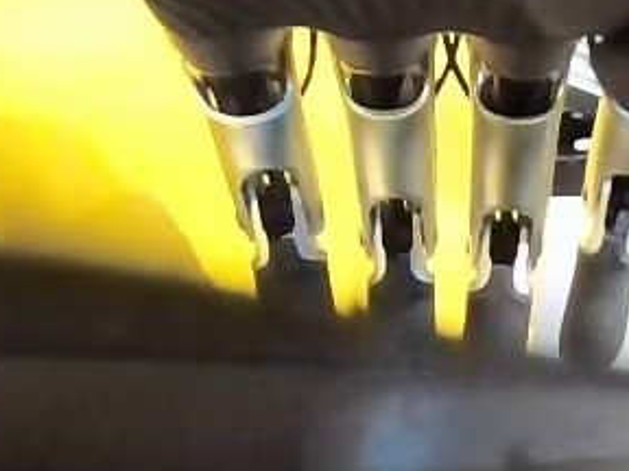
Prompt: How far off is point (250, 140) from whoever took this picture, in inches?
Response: 5.4

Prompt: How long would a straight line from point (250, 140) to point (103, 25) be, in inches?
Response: 1.5

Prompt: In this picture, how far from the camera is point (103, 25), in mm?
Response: 151

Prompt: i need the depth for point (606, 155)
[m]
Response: 0.130

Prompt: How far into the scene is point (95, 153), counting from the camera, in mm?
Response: 158

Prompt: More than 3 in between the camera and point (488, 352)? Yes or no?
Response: yes

